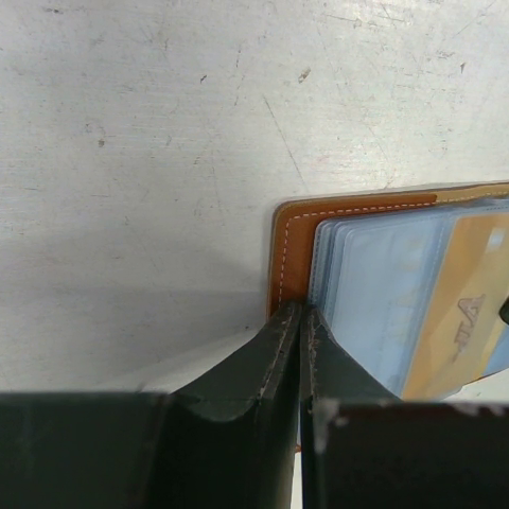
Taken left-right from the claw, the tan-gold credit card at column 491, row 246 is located 7 cm to the right.
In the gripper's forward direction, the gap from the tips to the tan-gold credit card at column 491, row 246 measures 3 cm.
